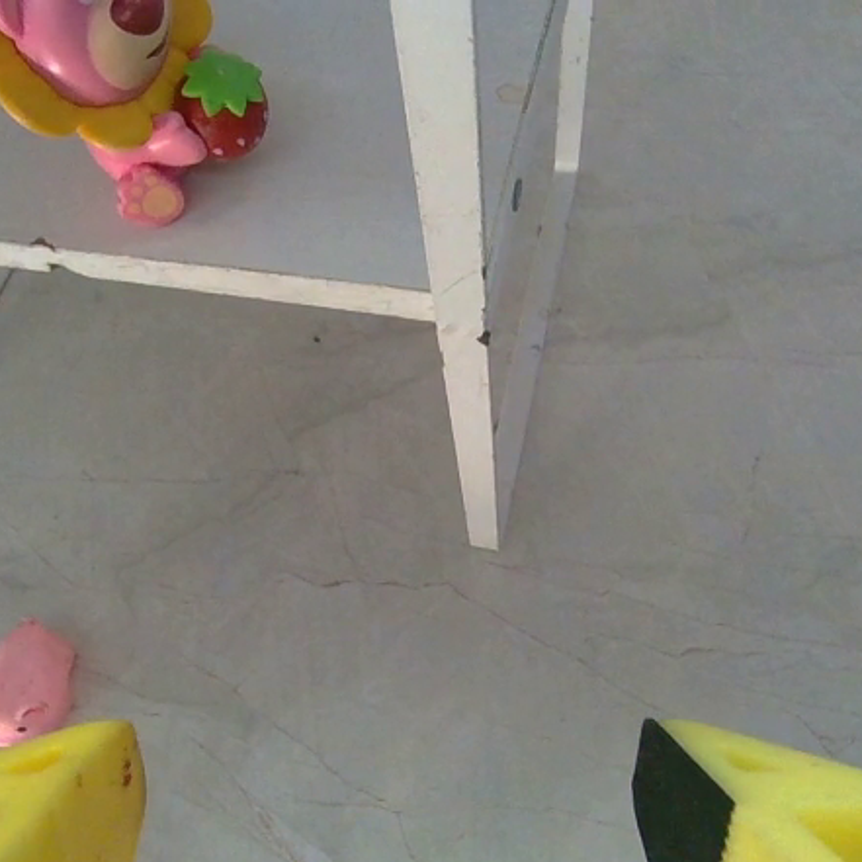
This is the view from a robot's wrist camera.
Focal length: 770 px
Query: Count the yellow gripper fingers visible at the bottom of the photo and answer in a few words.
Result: Two gripper fingers.
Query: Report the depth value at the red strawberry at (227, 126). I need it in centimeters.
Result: 16.8 cm.
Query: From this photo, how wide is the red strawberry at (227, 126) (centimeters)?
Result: 1.8 cm.
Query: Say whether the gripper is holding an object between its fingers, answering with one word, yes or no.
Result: No
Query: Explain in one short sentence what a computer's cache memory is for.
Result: Cache memory keeps frequently used data close to the processor so it can be accessed faster.
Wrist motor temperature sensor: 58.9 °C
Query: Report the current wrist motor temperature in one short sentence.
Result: The wrist motor temperature is 58.9 °C.
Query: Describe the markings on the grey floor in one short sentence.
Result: The grey floor has thin, dark, irregular lines running across it like cracks or veins.
